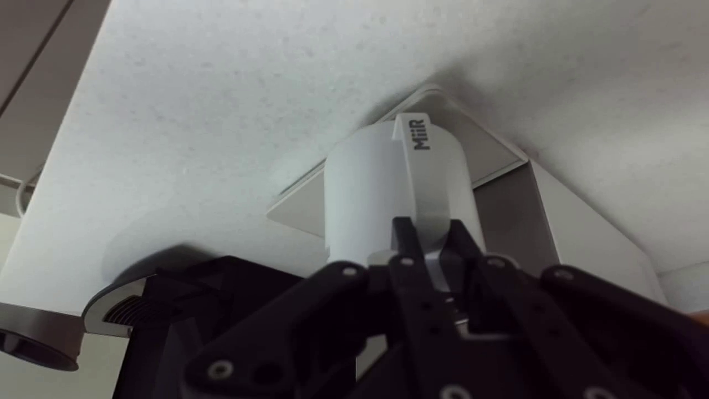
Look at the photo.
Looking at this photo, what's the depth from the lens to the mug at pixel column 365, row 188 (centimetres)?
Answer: ~19.9 cm
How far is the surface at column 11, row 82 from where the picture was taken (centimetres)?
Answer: ~72.9 cm
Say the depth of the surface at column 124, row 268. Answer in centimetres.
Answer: ~48.1 cm
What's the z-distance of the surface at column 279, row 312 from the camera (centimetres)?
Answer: ~10.1 cm
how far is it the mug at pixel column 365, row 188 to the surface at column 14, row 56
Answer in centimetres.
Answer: ~87.0 cm
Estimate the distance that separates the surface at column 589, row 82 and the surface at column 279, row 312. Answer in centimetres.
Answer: ~23.5 cm
